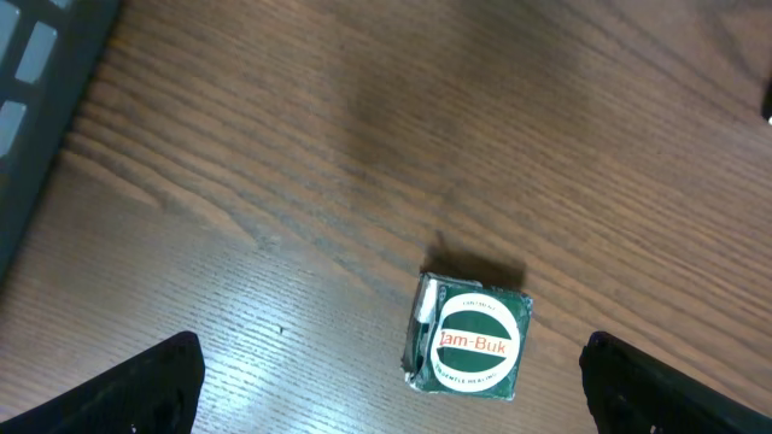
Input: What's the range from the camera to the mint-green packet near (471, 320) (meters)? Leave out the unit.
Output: 0.217
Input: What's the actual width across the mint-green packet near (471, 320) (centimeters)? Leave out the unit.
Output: 6.5
